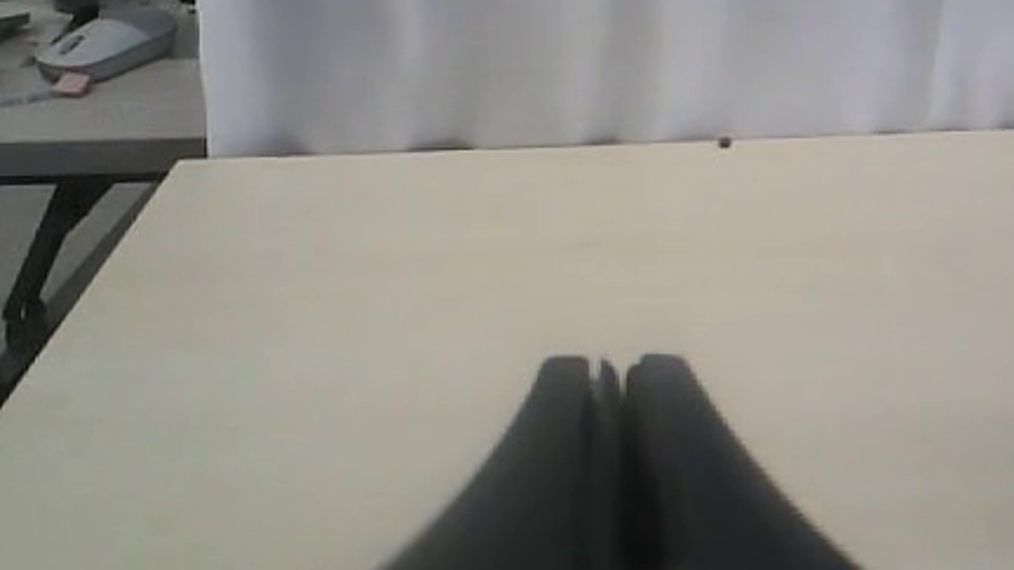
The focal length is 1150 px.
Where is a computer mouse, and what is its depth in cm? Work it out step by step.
Pixel: (125, 38)
Opposite edges: (43, 71), (175, 16)
Span in the image = √((175 − 43)² + (71 − 16)²) = 143 px
Physical span ≈ 11.7 cm
Distance from the camera = focal length × physical span / span in the image = 1150 × 11.7 / 143 = 94.1 cm
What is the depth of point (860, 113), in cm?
69.2
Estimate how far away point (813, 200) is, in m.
0.623
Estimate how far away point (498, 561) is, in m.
0.076
